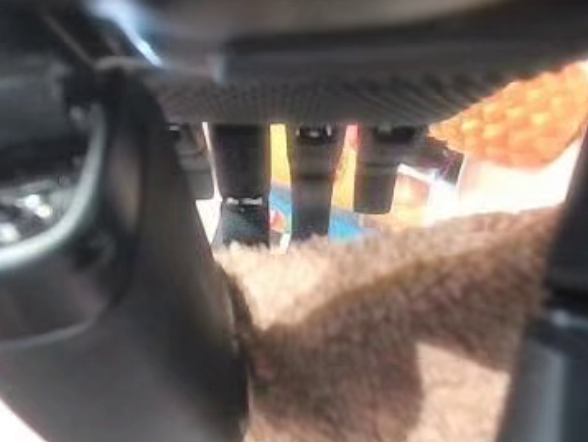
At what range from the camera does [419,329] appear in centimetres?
8.7

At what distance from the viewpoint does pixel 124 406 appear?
0.064 metres

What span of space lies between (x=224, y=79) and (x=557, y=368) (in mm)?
47

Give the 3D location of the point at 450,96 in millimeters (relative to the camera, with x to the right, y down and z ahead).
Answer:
(21, -17, 69)

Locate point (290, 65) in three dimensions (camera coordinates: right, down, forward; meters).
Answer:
(0.000, -0.018, 0.057)

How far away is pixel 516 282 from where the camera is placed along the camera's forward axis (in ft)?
0.274

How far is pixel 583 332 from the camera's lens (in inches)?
1.87

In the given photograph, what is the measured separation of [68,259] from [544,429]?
0.157 ft

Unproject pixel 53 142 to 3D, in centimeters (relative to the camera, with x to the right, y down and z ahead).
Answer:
(-2.4, -0.8, 4.9)

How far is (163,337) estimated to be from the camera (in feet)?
0.200

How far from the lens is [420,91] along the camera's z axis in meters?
0.068

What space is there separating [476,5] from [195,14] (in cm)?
2.9

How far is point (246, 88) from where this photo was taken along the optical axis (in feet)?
0.213

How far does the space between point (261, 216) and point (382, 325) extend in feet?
0.227

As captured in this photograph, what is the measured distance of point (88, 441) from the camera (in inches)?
2.63

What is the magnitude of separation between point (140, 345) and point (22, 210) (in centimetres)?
2.1

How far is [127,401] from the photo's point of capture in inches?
2.49

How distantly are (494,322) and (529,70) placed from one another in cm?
4.3
